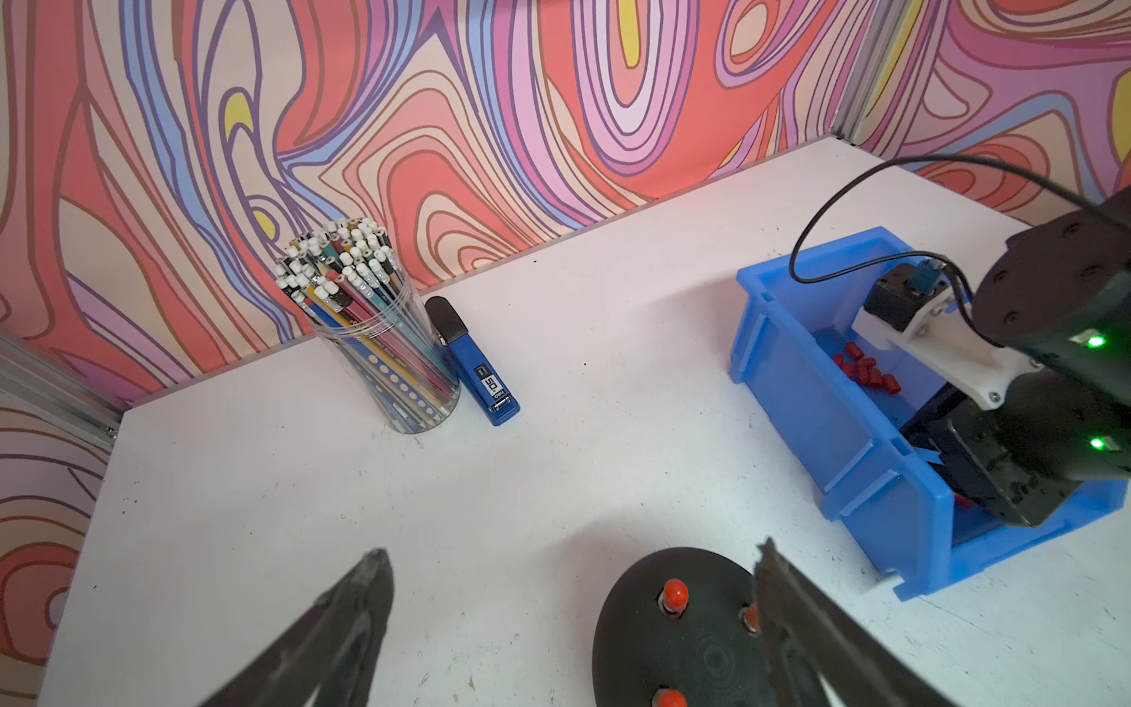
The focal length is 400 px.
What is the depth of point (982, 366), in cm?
24.3
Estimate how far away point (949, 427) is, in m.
0.24
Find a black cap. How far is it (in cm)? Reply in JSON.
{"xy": [449, 325], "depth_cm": 42.6}
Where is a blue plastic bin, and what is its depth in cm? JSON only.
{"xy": [925, 538], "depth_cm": 24.0}
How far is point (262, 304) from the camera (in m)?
0.49
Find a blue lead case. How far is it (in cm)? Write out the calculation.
Position in the image: (480, 379)
Opposite edges: (427, 300), (507, 419)
Size in pixels = √((507 − 427)² + (419 − 300)²) = 143 px
Real size ≈ 15.4 cm
Depth = focal length × real size ÷ size in pixels = 400 × 15.4 ÷ 143 = 43.1 cm
